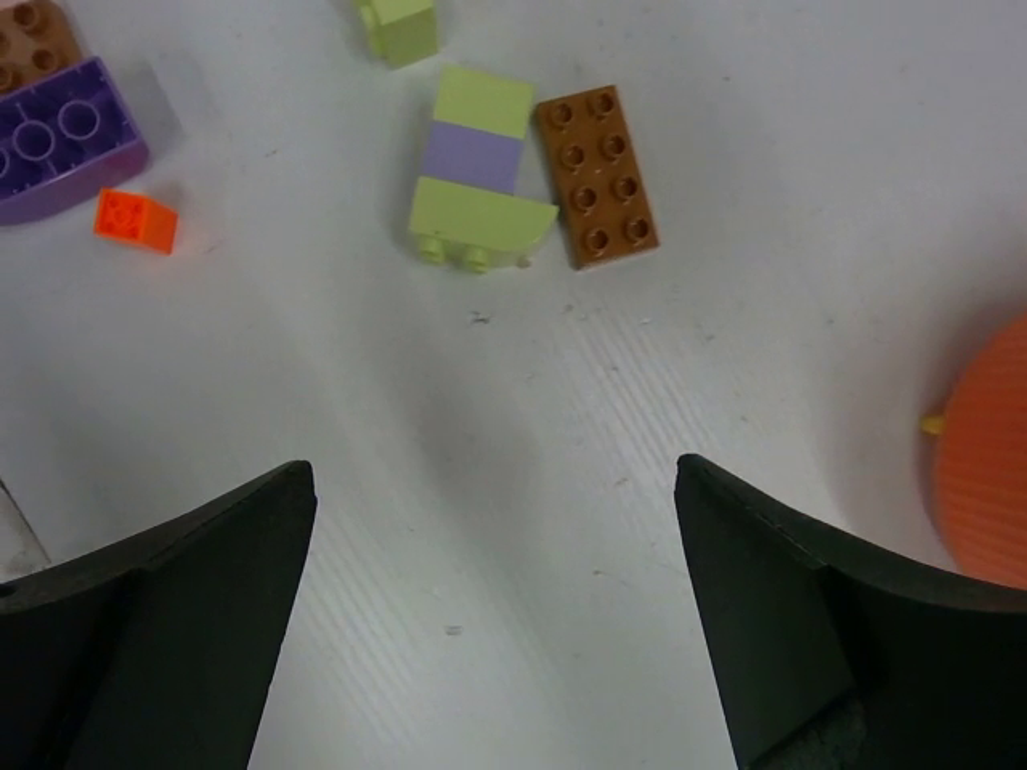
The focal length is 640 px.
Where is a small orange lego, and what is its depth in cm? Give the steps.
Position in the image: (133, 220)
Edges: (130, 245), (142, 196)
Span in the image = sqrt((142 - 130)^2 + (245 - 196)^2) = 50 px
Actual span: about 1.7 cm
Distance from the camera = focal length * actual span / span in the image = 640 * 1.7 / 50 = 21.8 cm
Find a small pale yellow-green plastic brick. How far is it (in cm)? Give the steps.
Position in the image: (475, 100)
Edges: (438, 91), (530, 112)
Span in the image = sqrt((530 - 438)^2 + (112 - 91)^2) = 94 px
Actual span: about 3.1 cm
Distance from the camera = focal length * actual span / span in the image = 640 * 3.1 / 94 = 21.1 cm
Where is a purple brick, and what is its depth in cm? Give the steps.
Position in the image: (466, 156)
Edges: (427, 147), (518, 167)
Span in the image = sqrt((518 - 427)^2 + (167 - 147)^2) = 93 px
Actual span: about 3.1 cm
Distance from the camera = focal length * actual span / span in the image = 640 * 3.1 / 93 = 21.3 cm
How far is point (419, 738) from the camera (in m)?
0.244
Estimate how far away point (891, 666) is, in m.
0.063
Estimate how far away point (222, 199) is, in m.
0.234
